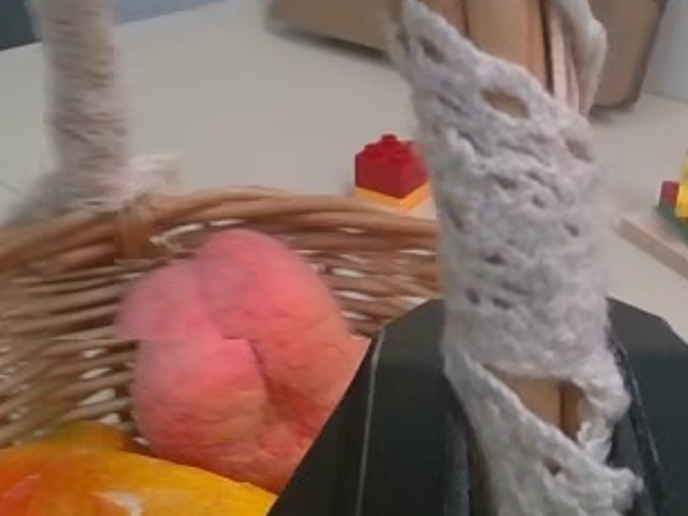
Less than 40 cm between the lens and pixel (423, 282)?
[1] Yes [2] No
[1] Yes
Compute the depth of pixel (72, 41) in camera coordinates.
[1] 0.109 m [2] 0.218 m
[2] 0.218 m
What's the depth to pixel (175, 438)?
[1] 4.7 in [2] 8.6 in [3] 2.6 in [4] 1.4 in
[2] 8.6 in
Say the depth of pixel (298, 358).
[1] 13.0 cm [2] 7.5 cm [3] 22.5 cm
[3] 22.5 cm
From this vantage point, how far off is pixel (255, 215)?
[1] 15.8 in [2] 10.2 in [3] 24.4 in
[2] 10.2 in
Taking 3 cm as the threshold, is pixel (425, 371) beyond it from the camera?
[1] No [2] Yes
[2] Yes
